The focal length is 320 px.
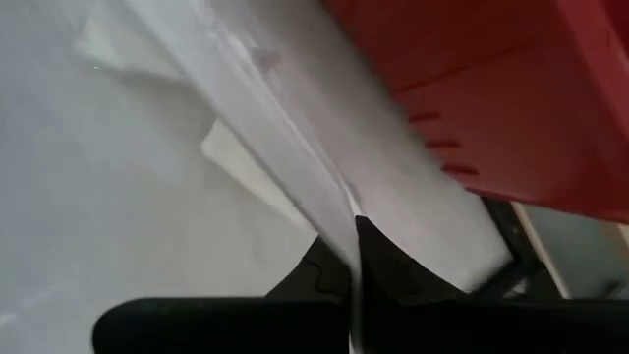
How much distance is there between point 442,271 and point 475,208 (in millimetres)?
88

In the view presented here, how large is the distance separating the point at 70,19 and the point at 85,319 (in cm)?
26.5

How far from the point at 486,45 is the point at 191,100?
0.801 ft

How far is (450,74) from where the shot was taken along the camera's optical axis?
19.8 cm

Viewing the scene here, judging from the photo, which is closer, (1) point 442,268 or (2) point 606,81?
(2) point 606,81

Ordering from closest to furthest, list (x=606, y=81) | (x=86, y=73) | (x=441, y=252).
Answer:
(x=606, y=81) → (x=86, y=73) → (x=441, y=252)

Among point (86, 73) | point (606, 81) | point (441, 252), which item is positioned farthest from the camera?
point (441, 252)

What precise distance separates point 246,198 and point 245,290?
0.318 feet

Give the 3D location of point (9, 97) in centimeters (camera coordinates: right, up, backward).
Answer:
(-25.3, 6.6, -25.7)

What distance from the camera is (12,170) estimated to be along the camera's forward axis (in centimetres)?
26.3

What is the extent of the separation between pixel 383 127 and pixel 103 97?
27.0 cm

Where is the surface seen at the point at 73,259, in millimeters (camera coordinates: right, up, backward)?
(-220, -73, -282)

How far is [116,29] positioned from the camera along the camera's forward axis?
27.1cm

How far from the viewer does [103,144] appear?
27.9 centimetres

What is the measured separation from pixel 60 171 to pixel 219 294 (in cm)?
18.2

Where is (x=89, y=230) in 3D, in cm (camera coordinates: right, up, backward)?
(-20.6, -4.7, -28.3)

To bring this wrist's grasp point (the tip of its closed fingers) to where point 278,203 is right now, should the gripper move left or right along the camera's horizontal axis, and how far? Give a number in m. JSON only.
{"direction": "left", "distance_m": 0.051}

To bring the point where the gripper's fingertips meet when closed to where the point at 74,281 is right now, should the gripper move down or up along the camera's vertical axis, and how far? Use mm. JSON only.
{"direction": "down", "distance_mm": 75}

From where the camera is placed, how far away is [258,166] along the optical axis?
1.036ft

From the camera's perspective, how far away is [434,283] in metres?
0.06

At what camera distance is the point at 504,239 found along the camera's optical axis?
0.41 m

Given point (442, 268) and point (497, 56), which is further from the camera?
point (442, 268)

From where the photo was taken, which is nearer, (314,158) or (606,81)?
(606,81)

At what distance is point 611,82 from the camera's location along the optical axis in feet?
0.41

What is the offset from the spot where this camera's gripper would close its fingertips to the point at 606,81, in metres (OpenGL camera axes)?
(0.105, 0.057, -0.017)

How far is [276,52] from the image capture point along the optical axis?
0.31 m

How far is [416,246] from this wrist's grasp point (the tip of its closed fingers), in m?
0.29
